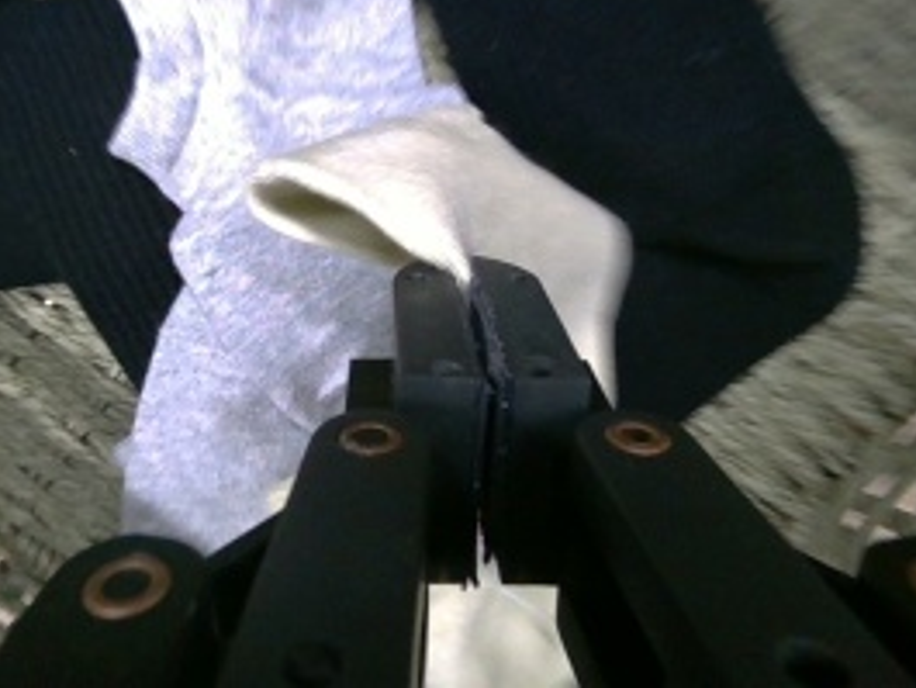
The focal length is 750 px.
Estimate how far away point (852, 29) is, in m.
0.178
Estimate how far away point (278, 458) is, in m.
0.166
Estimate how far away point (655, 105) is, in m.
0.175
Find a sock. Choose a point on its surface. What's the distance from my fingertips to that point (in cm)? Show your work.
Where the fingertips would meet: at (452, 316), depth ≈ 11.2 cm
Sock: at (617, 57), depth ≈ 17.5 cm
Forward = object depth − fingertip depth = 17.5 − 11.2 = 6.3 cm
Right of the fingertips ≈ 4.3 cm
Down from the fingertips ≈ -5.7 cm
Straight-line distance = √(forward² + right² + down²) = √(6.3² + 4.3² + (-5.7)²) = 9.5 cm
